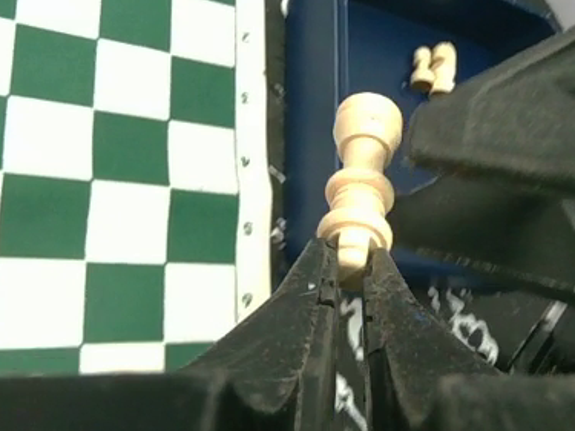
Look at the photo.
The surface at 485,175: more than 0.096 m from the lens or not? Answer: Yes.
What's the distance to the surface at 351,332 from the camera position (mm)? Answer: 373 mm.
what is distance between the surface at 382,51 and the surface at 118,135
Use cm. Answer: 18.6 cm.
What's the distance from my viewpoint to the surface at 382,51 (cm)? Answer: 42.6 cm.
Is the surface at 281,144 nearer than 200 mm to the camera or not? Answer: No.
